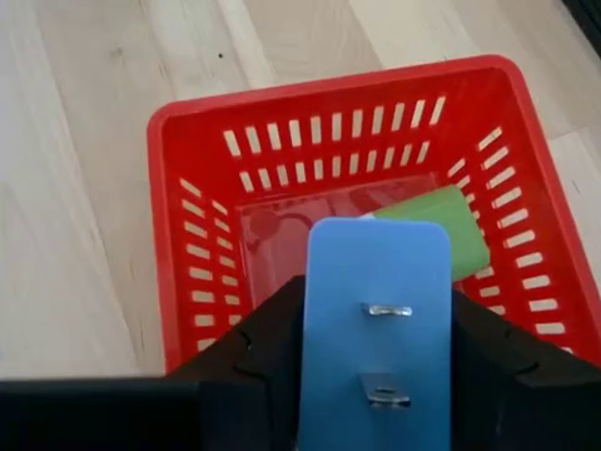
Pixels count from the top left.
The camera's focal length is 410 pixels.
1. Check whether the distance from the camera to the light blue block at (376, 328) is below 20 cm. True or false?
true
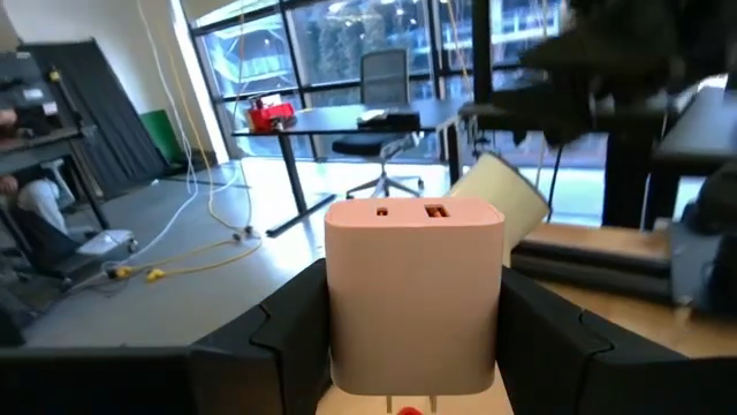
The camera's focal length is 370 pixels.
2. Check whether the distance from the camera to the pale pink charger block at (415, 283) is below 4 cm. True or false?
false
